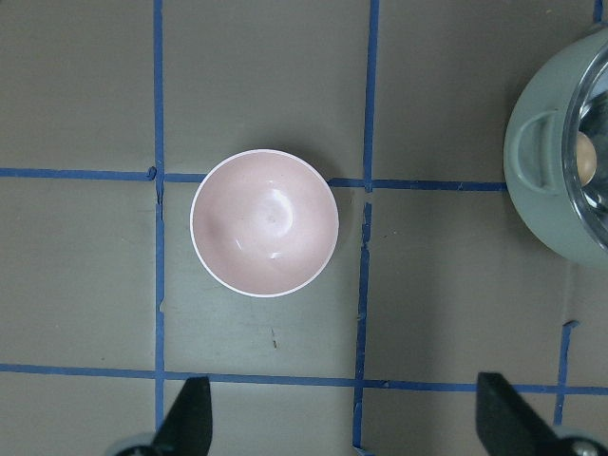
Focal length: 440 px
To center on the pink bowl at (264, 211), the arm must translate left.
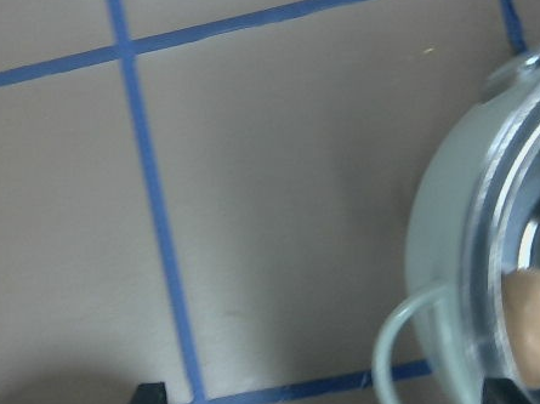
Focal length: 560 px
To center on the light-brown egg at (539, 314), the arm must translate right.
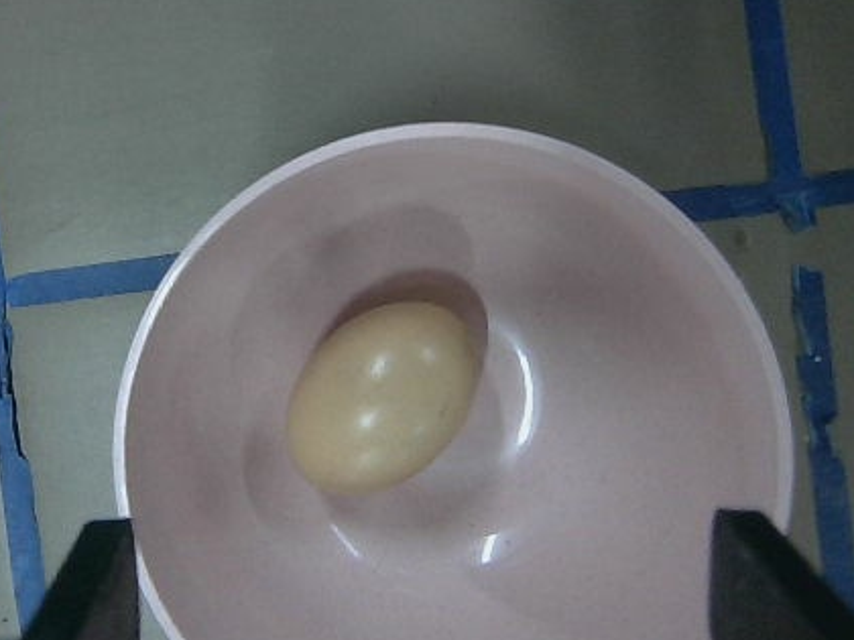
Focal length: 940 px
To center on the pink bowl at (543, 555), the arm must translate right.
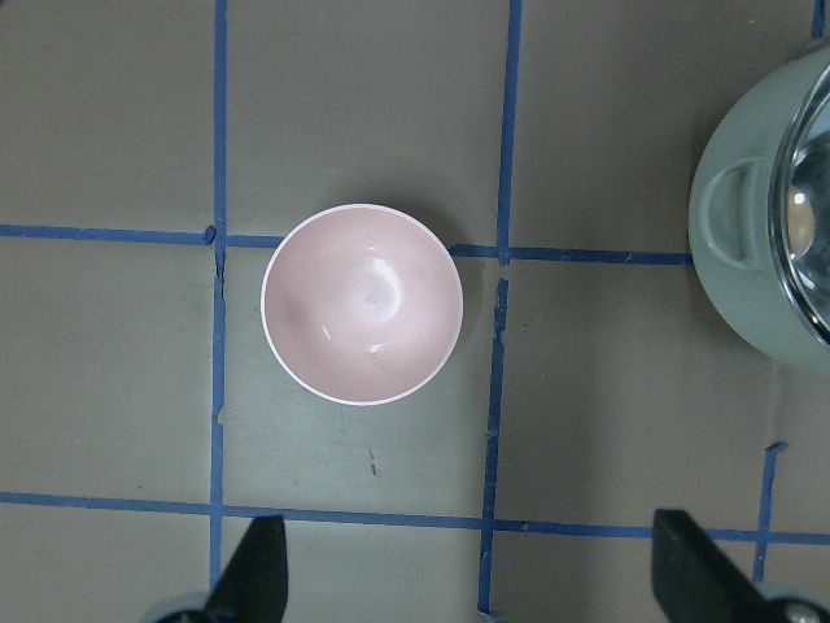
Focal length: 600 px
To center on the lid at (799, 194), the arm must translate right.
